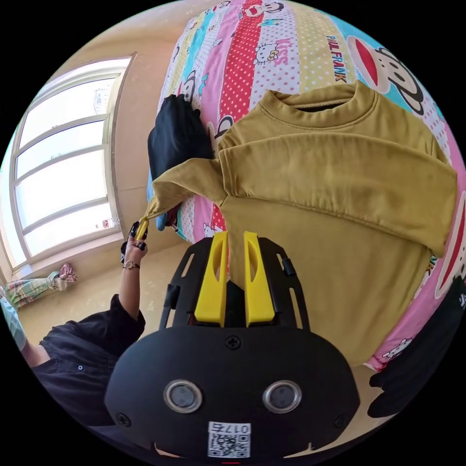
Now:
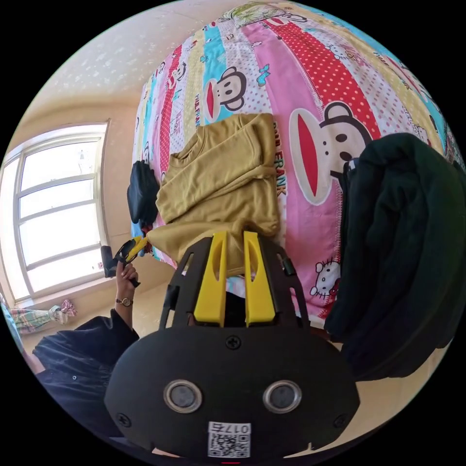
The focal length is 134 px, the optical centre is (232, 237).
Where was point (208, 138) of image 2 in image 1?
[377, 112]
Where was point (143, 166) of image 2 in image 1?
[184, 106]
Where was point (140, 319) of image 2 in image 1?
[148, 289]
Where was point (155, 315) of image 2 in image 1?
[163, 285]
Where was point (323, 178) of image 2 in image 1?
out of view
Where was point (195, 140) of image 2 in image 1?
[341, 95]
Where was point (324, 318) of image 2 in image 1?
[374, 372]
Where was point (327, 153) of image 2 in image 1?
out of view
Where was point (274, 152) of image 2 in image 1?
out of view
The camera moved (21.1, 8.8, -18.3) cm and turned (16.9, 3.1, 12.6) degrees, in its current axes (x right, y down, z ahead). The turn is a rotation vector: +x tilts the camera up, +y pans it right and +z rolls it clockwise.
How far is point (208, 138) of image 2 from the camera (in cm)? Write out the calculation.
Match in image 1: (377, 112)
Lens distortion: too large to triangulate
Depth by eye ~ 29.7 cm
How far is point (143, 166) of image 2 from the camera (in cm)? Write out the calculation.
Match in image 1: (184, 106)
Lens distortion: too large to triangulate
Depth by eye ~ 56.4 cm
